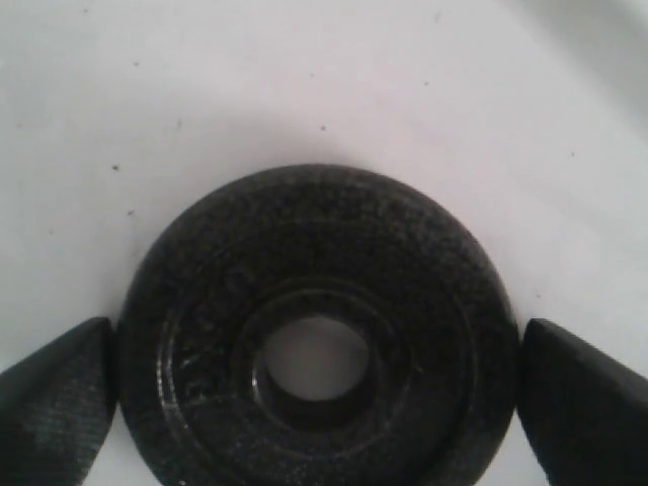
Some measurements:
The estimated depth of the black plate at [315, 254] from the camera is 10.2 centimetres.
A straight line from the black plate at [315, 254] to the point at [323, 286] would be 0.7 centimetres long.
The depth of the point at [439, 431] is 10.8 centimetres.
